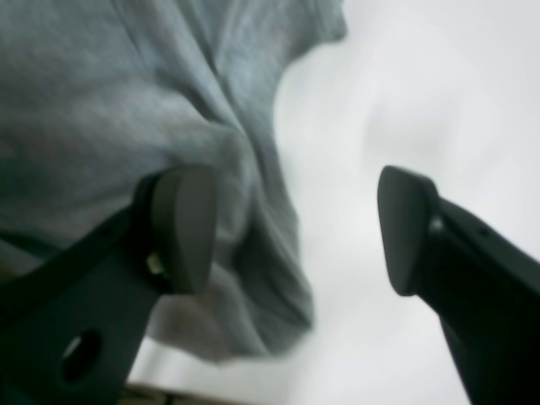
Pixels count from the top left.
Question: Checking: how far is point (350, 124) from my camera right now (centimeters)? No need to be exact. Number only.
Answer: 18

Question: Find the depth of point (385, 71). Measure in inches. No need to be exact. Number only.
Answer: 7

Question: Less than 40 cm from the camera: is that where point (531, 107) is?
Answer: yes

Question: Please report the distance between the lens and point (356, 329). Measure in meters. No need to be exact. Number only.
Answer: 0.19

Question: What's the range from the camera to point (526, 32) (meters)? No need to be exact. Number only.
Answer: 0.18

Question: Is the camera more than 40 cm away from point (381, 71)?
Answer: no

